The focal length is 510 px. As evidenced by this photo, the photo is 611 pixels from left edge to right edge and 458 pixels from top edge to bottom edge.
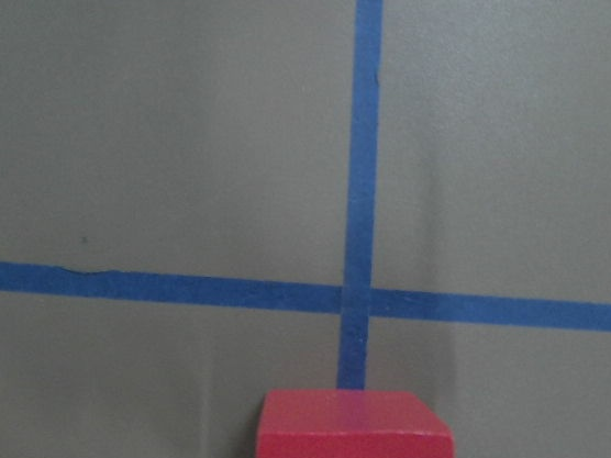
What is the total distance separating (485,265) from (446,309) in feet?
0.070

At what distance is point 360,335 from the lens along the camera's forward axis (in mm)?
181

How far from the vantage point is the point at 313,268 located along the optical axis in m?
0.183

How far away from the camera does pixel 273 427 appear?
134 millimetres

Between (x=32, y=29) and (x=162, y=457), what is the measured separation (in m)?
0.161

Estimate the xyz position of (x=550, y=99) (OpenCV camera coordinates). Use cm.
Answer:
(9.2, -4.9, 18.9)

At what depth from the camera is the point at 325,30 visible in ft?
0.624

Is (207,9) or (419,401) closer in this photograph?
(419,401)

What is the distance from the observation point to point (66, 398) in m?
0.178

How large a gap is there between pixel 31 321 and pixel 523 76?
19.9 cm

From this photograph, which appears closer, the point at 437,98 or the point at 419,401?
the point at 419,401

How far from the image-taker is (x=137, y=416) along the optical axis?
17.8cm

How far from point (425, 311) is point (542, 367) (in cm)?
4.6

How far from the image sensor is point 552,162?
187 mm

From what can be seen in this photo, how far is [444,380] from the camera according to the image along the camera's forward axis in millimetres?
180

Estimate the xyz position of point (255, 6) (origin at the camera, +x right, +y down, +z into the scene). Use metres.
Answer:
(-0.019, -0.084, 0.191)

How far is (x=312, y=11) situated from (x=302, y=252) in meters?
0.091

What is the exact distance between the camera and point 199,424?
0.584 feet

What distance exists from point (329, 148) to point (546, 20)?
98 mm

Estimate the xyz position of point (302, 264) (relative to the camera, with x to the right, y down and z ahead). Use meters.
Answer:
(-0.001, 0.013, 0.183)
